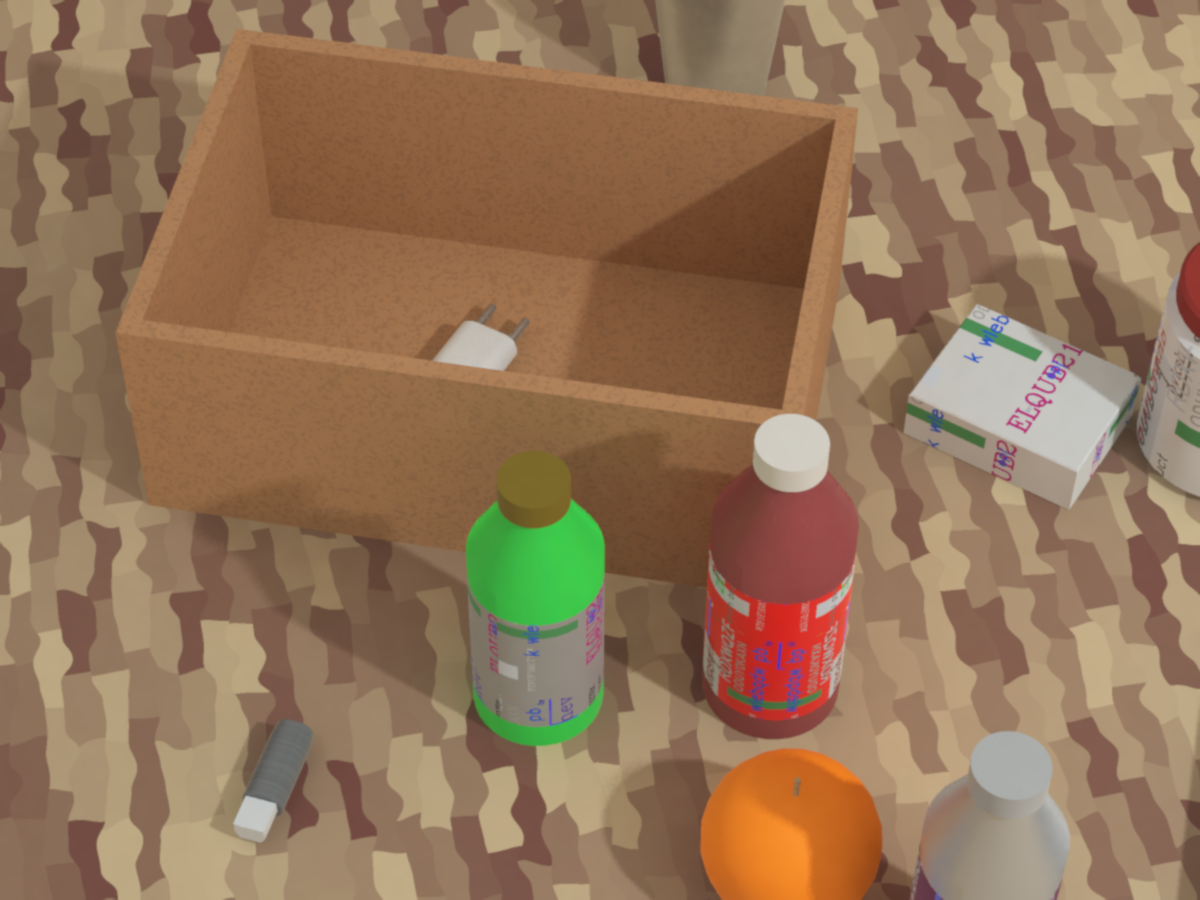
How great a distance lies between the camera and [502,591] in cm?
112.6

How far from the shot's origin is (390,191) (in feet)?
4.517

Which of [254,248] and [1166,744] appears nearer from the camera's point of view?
[1166,744]

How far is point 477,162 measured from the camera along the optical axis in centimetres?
135.0

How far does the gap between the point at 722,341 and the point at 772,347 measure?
25mm

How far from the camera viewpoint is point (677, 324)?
1.361m

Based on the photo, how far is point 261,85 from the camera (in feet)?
4.385

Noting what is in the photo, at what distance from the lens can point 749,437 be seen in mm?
1174

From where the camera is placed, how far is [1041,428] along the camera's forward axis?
1284 millimetres

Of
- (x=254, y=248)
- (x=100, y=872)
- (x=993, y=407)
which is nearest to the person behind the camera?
(x=100, y=872)

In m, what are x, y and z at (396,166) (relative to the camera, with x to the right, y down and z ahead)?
(-0.100, -0.140, 1.362)

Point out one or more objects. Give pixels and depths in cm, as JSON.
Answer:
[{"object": "bottle", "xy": [995, 828], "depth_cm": 102.1}]

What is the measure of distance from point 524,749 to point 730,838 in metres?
0.130

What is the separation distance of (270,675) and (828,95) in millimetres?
463

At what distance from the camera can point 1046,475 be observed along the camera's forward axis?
1.282 m

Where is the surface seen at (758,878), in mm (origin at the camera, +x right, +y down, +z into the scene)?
(63, 171, 1103)

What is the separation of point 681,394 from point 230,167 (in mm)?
241

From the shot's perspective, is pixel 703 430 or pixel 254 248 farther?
pixel 254 248
